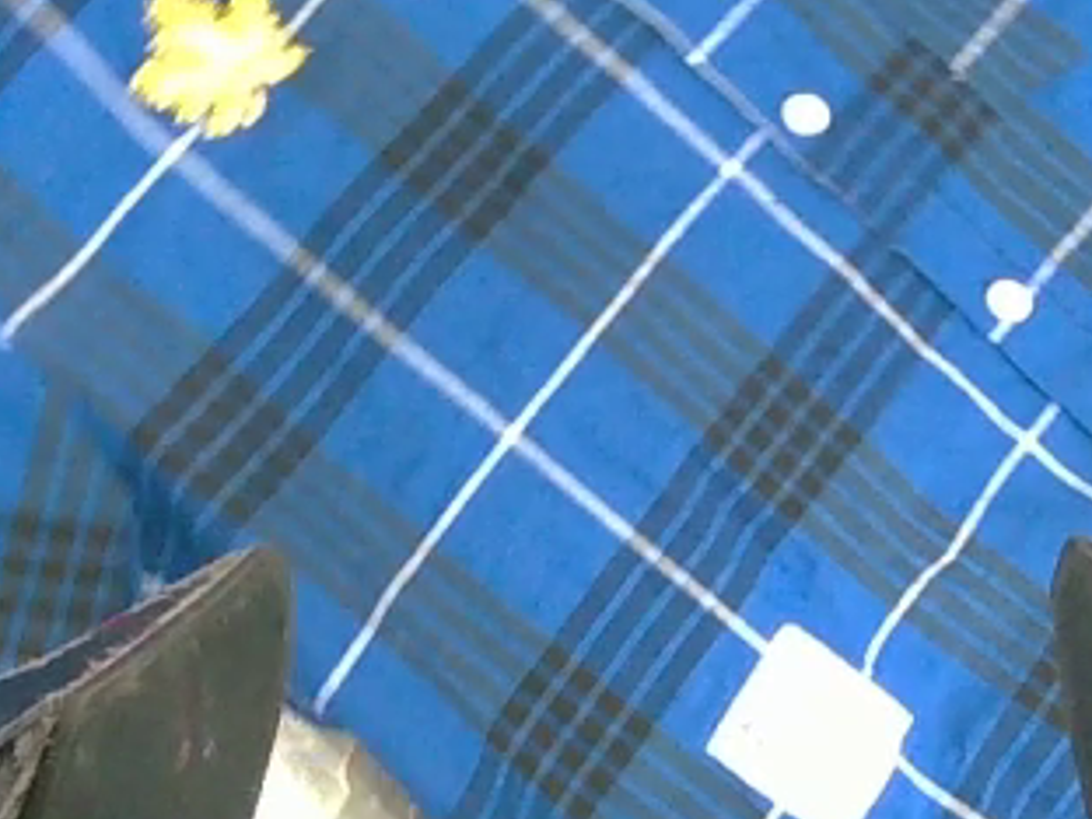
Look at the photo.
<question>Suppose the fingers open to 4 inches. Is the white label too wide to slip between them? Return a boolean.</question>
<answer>False</answer>
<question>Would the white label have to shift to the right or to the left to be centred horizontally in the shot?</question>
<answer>Left.</answer>
